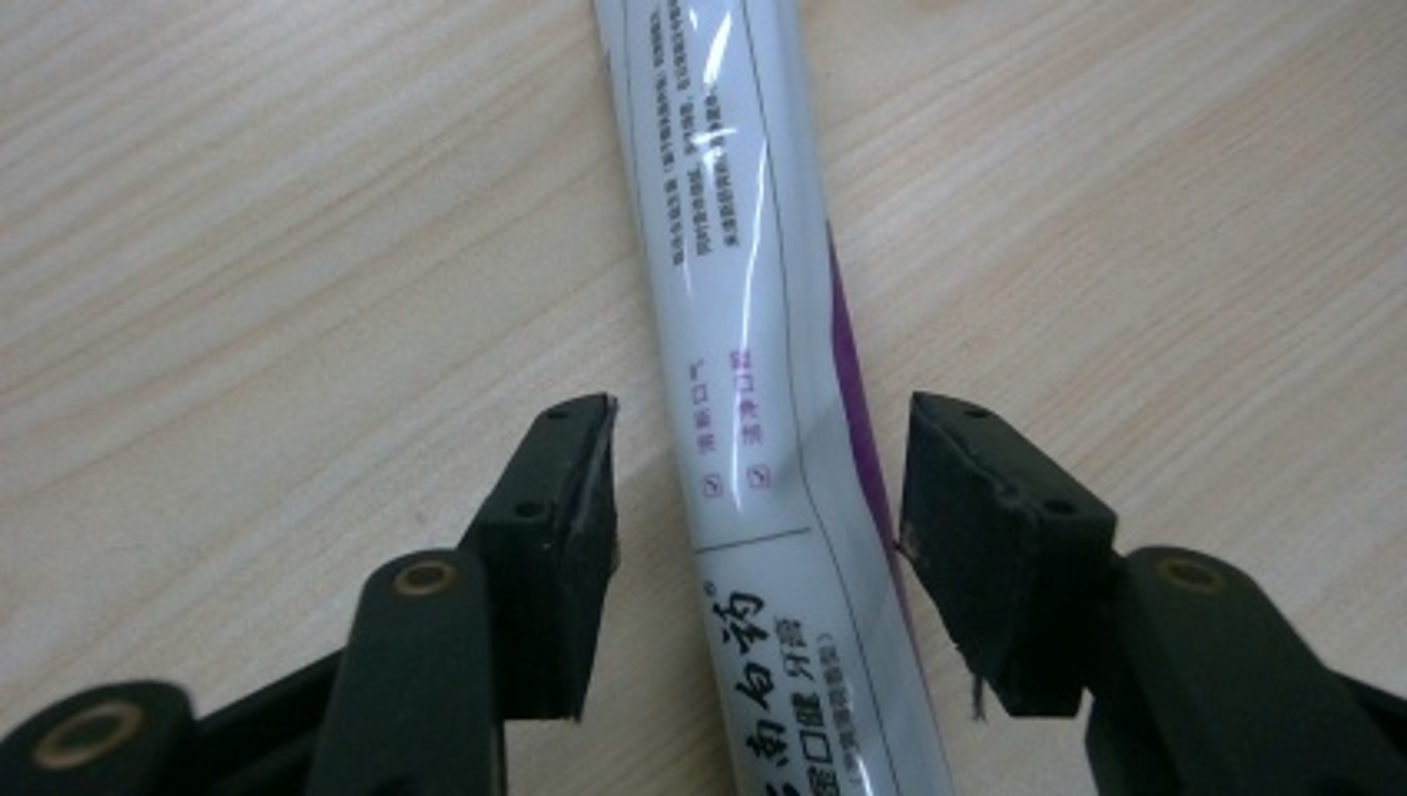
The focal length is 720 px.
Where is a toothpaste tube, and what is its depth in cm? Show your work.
Pixel: (754, 383)
Endpoints: (672, 417), (861, 381)
Size in pixels = sqrt((861 - 672)^2 + (417 - 381)^2) = 192 px
Actual size ≈ 3.1 cm
Depth = focal length * actual size / size in pixels = 720 * 3.1 / 192 = 11.6 cm
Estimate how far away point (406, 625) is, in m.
0.060
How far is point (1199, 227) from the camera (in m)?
0.140
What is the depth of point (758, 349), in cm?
10.9
